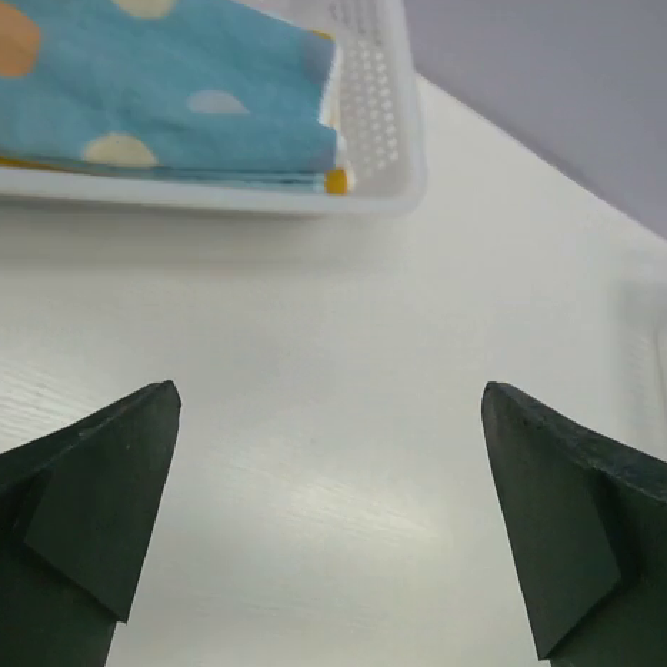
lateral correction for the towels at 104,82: left
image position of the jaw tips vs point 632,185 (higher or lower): lower
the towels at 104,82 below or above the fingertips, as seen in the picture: above
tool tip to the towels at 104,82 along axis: 219 millimetres
